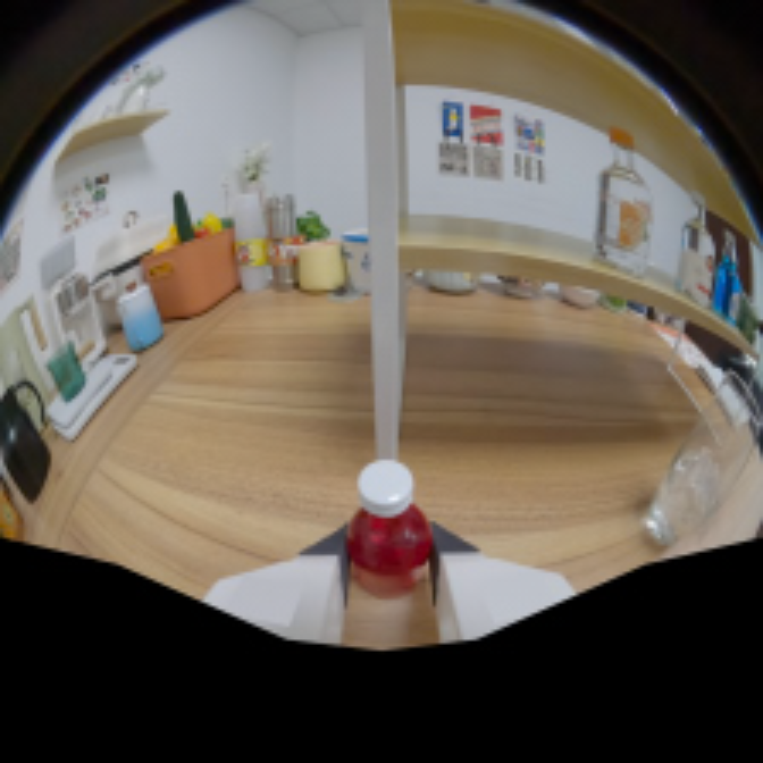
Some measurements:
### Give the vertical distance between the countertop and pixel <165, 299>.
52 millimetres

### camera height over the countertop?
180 millimetres

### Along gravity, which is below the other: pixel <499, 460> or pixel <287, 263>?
pixel <499, 460>

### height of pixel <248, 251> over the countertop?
94 millimetres

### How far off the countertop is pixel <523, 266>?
153 millimetres

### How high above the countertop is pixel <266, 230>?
131 millimetres

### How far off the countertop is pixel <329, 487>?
0 millimetres

